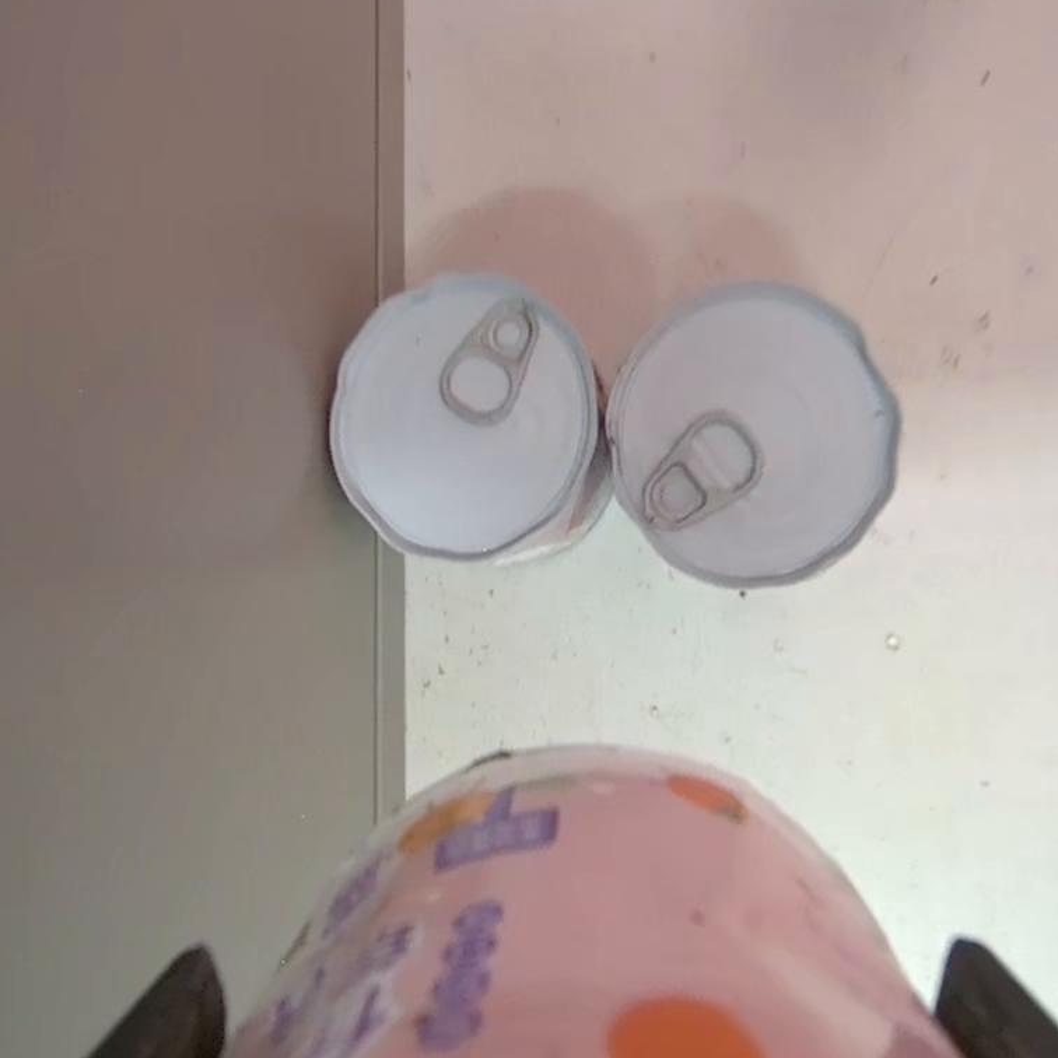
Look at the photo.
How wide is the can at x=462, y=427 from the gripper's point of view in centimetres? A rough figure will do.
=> ~7 cm
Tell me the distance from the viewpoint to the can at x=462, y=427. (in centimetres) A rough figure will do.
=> ~26 cm
